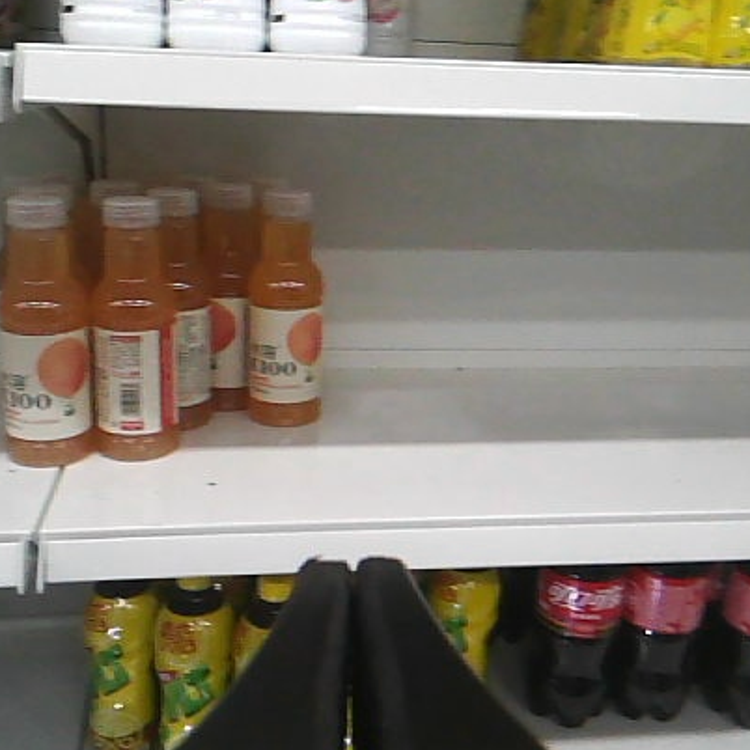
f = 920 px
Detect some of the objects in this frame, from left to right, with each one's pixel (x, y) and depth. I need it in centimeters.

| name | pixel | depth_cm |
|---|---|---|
| orange juice bottle | [86, 215] | 69.6 |
| orange juice bottle | [133, 310] | 67.5 |
| orange juice bottle | [183, 269] | 72.3 |
| orange juice bottle | [230, 215] | 78.3 |
| orange juice bottle | [286, 284] | 75.6 |
| yellow bottle | [463, 601] | 82.6 |
| dark cola bottle | [577, 609] | 84.3 |
| dark cola bottle | [665, 607] | 85.2 |

